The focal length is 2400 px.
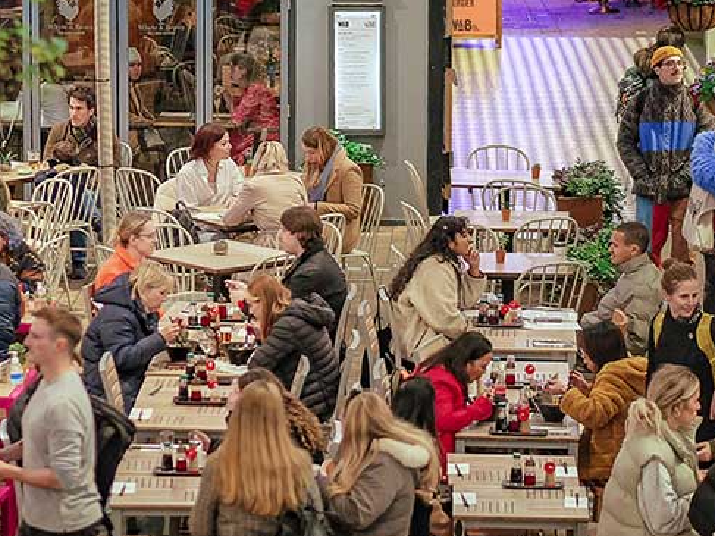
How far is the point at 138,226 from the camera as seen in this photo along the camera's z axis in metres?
12.6

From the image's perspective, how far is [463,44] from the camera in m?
31.3

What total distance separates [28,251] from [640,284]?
3766 millimetres

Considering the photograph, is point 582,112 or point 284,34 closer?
point 284,34

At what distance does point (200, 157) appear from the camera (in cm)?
1675

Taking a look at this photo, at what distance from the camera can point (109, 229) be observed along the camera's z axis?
563 inches

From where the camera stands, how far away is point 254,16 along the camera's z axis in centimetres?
2017

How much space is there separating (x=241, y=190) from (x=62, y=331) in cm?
655

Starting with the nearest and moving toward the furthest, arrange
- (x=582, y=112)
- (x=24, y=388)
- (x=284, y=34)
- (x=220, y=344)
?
(x=24, y=388), (x=220, y=344), (x=284, y=34), (x=582, y=112)

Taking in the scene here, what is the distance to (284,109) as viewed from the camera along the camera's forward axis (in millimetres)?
20170

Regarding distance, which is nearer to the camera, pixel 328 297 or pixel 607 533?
pixel 607 533

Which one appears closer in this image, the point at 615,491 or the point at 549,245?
the point at 615,491

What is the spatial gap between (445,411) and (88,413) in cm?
227

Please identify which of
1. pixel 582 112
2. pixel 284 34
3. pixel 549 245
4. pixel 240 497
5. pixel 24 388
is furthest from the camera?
pixel 582 112

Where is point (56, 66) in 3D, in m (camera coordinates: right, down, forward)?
(-0.87, -0.58, 6.91)

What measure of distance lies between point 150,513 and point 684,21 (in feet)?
25.1

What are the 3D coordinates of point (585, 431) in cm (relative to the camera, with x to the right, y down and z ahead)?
(107, 77, 1138)

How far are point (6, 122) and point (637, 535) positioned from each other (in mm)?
11828

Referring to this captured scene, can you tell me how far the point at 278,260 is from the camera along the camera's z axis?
50.8ft

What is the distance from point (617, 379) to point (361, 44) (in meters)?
9.29

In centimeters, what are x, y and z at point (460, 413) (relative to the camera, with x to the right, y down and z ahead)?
(48, 68, 1121)

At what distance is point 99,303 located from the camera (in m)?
12.3

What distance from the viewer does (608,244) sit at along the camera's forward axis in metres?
15.2
